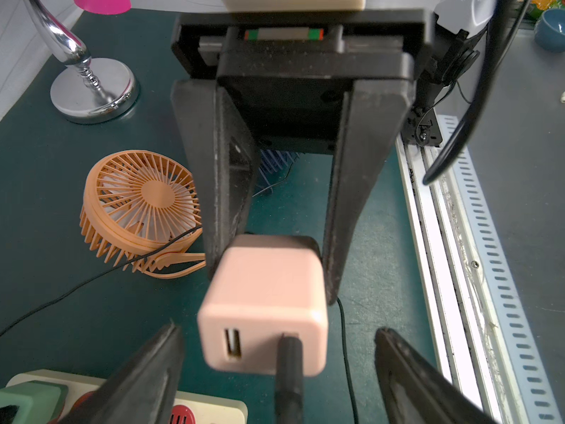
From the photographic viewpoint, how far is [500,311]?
32.7 centimetres

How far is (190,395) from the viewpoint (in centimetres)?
26.1

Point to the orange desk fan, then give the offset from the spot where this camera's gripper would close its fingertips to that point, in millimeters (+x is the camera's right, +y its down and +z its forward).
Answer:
(142, 208), offset (-148, -51, 155)

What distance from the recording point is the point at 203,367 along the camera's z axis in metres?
0.280

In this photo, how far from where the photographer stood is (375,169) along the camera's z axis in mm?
86

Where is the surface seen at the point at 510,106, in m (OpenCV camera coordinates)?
(0.474, -0.204, 0.492)

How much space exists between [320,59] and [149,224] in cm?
23.1

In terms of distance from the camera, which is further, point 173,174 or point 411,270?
point 411,270

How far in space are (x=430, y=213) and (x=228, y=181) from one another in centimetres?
38.1

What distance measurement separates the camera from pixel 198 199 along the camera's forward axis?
97 millimetres

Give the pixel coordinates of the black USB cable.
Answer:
(289, 370)

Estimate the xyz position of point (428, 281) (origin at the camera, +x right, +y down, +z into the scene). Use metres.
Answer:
(0.204, 0.091, 0.338)

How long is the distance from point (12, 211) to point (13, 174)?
0.216 feet

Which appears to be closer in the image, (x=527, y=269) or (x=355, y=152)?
(x=355, y=152)

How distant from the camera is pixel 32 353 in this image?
0.276 metres

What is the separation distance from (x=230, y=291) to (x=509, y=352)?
40.6 cm

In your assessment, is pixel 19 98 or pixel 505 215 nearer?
pixel 505 215

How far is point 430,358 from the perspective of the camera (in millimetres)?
302

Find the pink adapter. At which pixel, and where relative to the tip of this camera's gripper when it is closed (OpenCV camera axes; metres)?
(266, 294), offset (-0.004, -0.023, -0.019)

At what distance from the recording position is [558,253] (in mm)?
368
